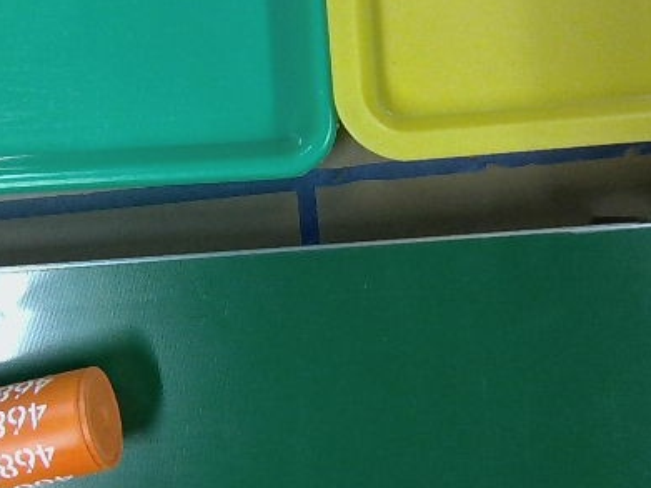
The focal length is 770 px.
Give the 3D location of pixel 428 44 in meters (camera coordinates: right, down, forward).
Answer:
(0.054, -0.105, 0.410)

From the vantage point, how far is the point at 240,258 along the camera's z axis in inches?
13.75

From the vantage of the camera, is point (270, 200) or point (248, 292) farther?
point (270, 200)

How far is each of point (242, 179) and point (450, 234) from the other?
0.117m

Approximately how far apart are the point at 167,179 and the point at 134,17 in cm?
9.0

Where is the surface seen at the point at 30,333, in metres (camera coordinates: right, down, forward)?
(-0.136, 0.042, 0.353)

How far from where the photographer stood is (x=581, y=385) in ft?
1.165

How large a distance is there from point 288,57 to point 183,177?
0.276 ft

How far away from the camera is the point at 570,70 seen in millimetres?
412

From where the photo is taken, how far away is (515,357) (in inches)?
13.93

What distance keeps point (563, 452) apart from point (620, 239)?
102mm

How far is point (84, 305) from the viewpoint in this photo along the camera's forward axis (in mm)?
352

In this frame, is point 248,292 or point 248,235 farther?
point 248,235

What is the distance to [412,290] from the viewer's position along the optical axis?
0.351m

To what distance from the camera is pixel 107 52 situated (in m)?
0.408

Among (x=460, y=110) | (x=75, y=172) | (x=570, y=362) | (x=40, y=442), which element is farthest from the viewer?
(x=460, y=110)

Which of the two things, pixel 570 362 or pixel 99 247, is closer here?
pixel 570 362

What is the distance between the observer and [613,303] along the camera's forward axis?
353 millimetres

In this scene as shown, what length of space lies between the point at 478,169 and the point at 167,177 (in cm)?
16.5

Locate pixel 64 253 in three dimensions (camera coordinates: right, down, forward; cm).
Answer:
(-14.2, 0.5, 41.7)

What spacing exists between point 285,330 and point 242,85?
0.139 meters

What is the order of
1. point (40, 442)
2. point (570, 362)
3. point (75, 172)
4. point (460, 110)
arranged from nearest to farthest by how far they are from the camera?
point (40, 442)
point (570, 362)
point (75, 172)
point (460, 110)

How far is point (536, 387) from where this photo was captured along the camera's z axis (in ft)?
1.165
